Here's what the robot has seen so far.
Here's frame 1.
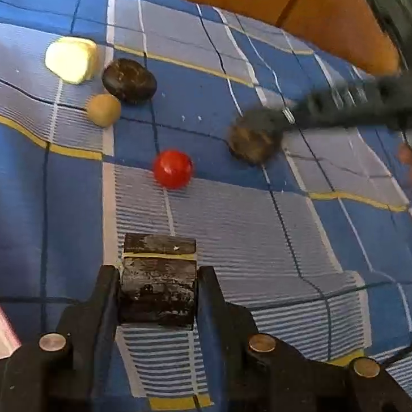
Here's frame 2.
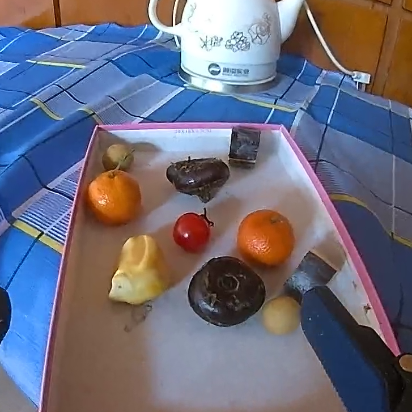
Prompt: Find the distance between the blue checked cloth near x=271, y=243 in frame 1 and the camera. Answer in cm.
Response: 23.2

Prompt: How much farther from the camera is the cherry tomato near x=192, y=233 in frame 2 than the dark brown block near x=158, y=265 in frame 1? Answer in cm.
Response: 12.1

